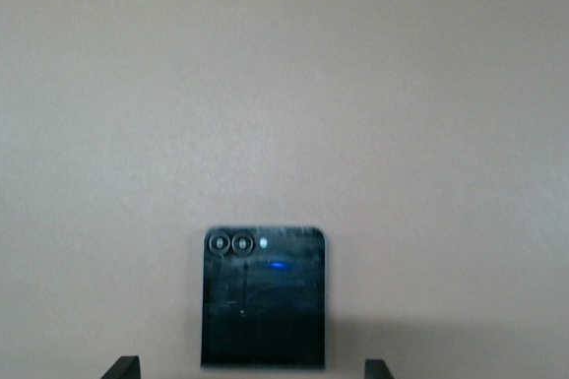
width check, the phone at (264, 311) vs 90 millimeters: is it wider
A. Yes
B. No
B
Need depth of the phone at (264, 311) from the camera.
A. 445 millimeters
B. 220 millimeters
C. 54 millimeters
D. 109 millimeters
B
